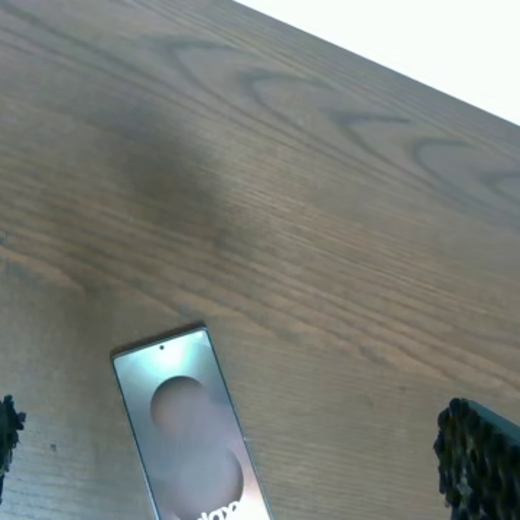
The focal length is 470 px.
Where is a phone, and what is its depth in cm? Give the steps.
Pixel: (201, 477)
Opposite edges: (140, 450), (237, 422)
Size in the image = sqrt((237 - 140)^2 + (450 - 422)^2) = 101 px
Physical size: about 7.3 cm
Depth = focal length * physical size / size in the image = 470 * 7.3 / 101 = 34.0 cm
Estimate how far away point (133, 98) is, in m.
0.421
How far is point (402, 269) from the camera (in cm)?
46.2
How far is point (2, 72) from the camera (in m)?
0.387
